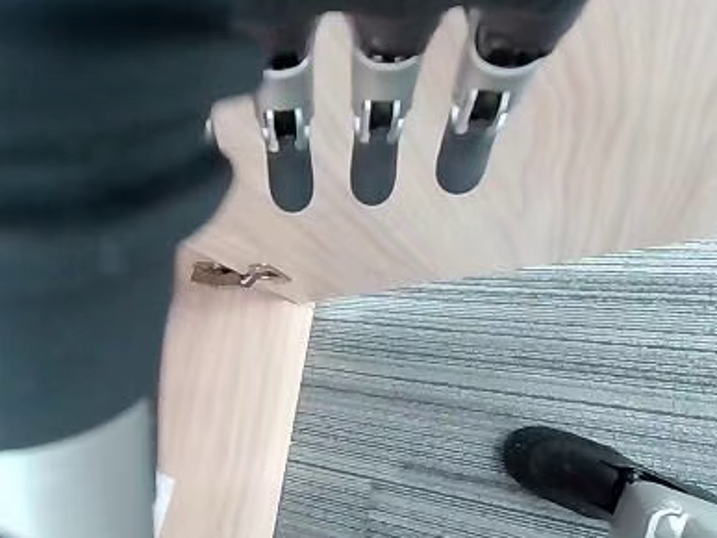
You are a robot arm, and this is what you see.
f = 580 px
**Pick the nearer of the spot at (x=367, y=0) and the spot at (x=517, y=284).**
spot at (x=367, y=0)

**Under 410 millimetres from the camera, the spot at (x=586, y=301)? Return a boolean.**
false

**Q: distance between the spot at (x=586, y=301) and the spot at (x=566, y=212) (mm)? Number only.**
177

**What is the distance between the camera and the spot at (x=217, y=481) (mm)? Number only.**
617

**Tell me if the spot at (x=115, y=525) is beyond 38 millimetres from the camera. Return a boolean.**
true

